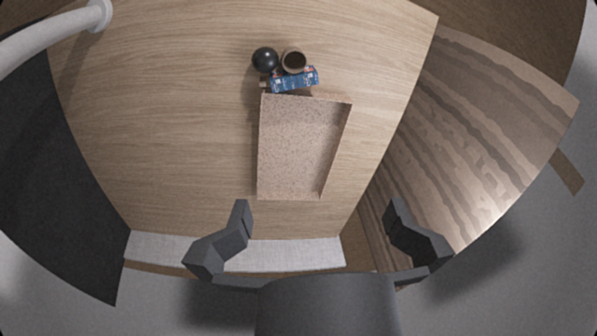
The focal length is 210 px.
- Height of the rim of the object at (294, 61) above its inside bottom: 0.047 m
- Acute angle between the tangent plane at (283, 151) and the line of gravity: 90°
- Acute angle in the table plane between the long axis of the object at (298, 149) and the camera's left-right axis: 81°
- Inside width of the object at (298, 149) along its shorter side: 0.206 m
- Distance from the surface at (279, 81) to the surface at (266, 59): 0.054 m
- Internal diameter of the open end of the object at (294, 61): 0.045 m
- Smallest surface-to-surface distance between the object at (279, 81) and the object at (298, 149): 0.008 m
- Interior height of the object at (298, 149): 0.036 m
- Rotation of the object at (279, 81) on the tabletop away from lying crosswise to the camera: 9°
